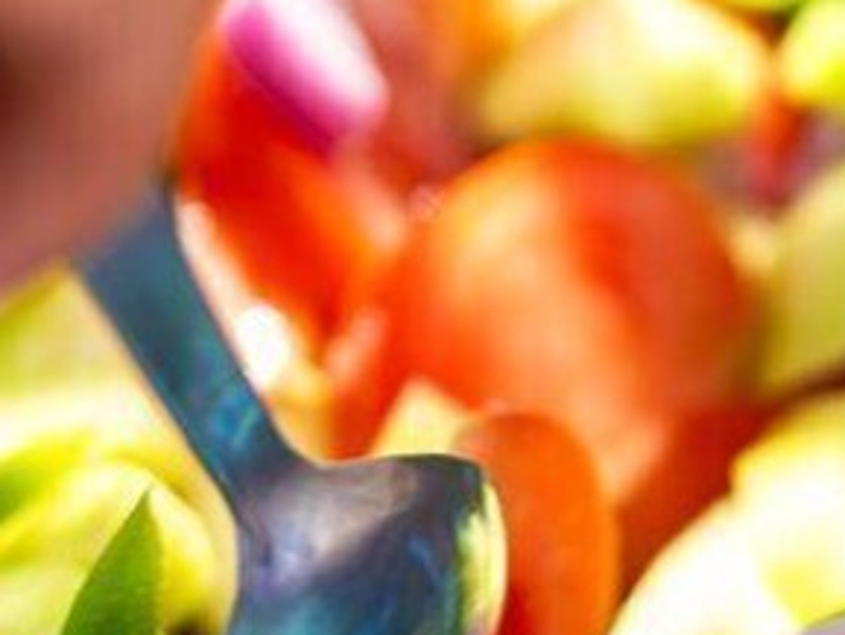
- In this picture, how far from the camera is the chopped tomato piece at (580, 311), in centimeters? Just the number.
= 53.3
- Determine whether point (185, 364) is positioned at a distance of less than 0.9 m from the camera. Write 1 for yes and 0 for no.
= 1
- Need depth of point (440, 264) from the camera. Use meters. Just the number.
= 0.541
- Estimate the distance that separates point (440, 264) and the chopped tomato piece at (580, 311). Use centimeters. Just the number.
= 1.9
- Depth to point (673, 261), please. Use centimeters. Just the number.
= 54.5
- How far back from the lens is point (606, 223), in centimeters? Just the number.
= 54.4
